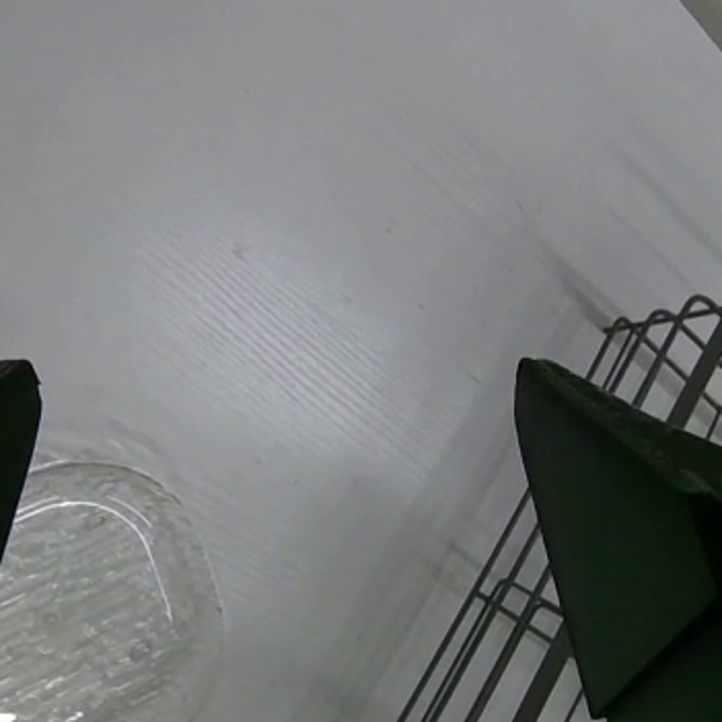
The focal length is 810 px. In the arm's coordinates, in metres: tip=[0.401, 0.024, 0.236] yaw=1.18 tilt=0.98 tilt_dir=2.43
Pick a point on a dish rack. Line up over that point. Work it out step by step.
Dish rack: pixel (704, 365)
Where the gripper would land: (77, 336)
Gap right in the image ≈ 0.252 m
Gap up in the image ≈ -0.016 m
Image right, in the arm's axes = (cos(yaw), sin(yaw)) = (cos(1.18), sin(1.18)) = (0.381, 0.925)
Image up, in the arm's axes = (-sin(yaw), cos(yaw)) = (-0.925, 0.381)
Move = gap right × image right + gap up × image up = 0.252 × (0.381, 0.925) + (-0.016) × (-0.925, 0.381) = (0.111, 0.227) m
New position = tip + move = (0.401, 0.024) + (0.111, 0.227) = (0.512, 0.251) m
Distance to move = √(0.111² + 0.227²) = 0.253 m
Already lined up (within 0.02 m)? 0.253 ≥ 0.02, so no
